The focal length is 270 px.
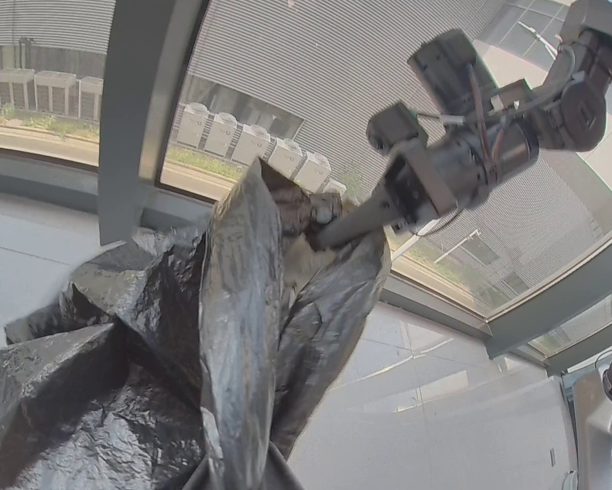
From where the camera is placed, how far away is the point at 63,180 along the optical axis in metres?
0.394

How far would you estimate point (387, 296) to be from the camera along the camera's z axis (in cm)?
78.7

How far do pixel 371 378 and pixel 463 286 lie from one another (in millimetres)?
593

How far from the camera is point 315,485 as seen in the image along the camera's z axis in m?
0.352

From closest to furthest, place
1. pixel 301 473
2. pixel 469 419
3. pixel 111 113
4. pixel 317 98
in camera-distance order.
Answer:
1. pixel 111 113
2. pixel 301 473
3. pixel 317 98
4. pixel 469 419

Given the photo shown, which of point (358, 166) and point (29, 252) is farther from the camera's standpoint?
point (358, 166)

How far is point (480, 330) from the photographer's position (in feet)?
3.436

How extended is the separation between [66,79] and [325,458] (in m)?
0.840

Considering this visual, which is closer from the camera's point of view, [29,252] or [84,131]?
[29,252]

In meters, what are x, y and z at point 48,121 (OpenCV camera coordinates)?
(-0.479, -0.284, 0.365)

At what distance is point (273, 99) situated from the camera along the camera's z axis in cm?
45.7

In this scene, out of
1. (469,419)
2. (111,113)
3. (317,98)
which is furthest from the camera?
(469,419)

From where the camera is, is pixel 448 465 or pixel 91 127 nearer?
pixel 91 127

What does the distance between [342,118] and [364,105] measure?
0.153ft

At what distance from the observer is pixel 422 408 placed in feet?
2.040

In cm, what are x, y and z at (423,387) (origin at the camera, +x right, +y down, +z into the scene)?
(34.5, 37.1, 67.1)

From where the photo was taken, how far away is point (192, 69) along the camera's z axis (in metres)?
0.389

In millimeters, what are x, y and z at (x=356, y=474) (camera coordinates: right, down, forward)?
(126, 425, 406)

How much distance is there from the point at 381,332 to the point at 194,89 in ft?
2.279

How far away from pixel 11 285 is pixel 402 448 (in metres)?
0.859

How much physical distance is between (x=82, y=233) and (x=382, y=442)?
0.760 m

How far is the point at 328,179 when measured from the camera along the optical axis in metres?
0.592

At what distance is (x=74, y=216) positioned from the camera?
1.356 ft
